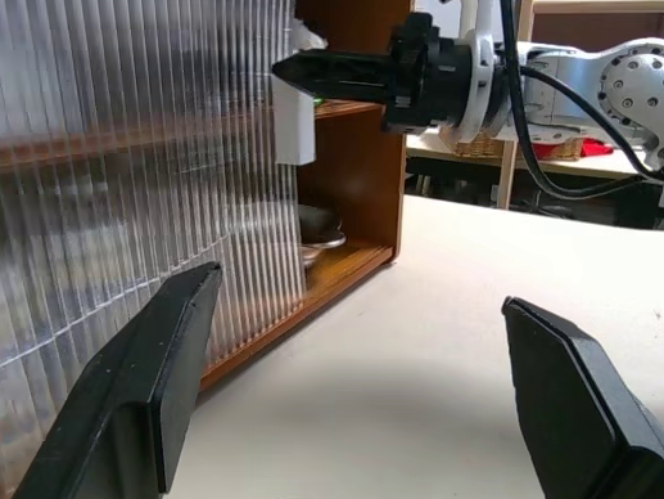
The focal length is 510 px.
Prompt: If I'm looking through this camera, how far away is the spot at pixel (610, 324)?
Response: It's 0.412 metres away.

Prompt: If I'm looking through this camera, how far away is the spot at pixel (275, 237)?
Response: It's 0.345 metres away.

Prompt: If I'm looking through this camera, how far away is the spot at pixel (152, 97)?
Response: It's 0.244 metres away.

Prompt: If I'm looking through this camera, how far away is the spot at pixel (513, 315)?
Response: It's 0.106 metres away.

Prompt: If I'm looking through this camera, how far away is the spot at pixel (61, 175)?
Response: It's 0.214 metres away.

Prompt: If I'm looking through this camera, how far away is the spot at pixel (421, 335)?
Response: It's 0.393 metres away.

